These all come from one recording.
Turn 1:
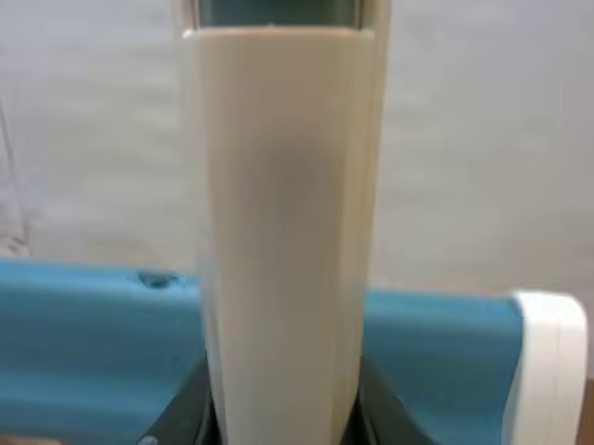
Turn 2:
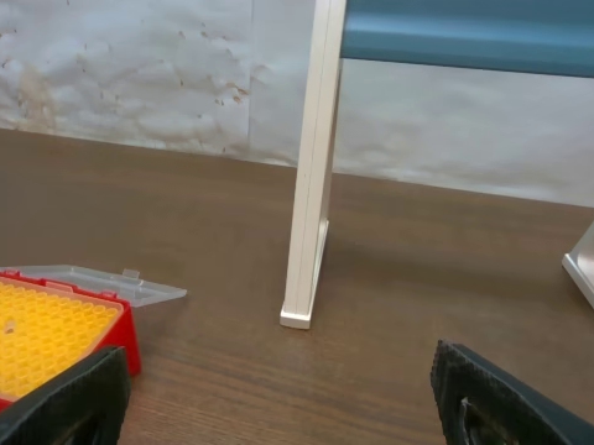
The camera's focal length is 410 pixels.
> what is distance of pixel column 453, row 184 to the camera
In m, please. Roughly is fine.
0.61
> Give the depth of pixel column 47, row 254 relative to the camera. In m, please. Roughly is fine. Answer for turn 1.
0.48
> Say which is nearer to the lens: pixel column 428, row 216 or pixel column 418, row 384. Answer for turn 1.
pixel column 418, row 384
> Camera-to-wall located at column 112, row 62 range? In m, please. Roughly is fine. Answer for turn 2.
0.63
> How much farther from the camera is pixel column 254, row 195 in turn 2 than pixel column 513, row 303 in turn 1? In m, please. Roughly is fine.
0.40
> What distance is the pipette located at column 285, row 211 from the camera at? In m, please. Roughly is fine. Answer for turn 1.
0.05
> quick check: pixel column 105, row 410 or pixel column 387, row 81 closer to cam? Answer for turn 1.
pixel column 105, row 410
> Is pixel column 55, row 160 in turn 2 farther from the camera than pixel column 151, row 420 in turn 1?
Yes
